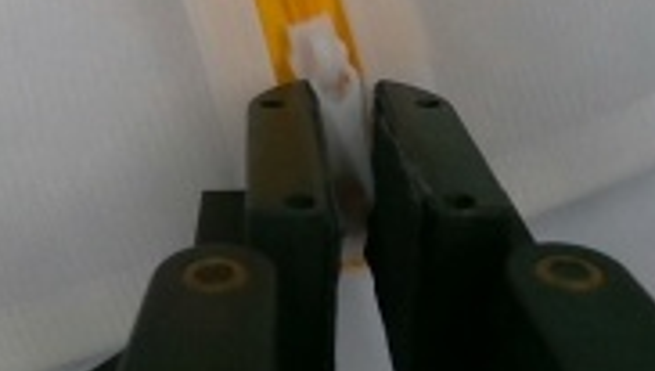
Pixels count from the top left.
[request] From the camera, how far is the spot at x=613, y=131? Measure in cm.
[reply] 11.3 cm, roughly.
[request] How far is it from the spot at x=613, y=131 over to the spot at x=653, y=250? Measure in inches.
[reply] 1.3 in
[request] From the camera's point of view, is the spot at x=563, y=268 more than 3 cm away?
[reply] Yes.
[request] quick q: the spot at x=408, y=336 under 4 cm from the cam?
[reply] No.
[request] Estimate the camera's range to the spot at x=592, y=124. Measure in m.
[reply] 0.108 m from the camera.
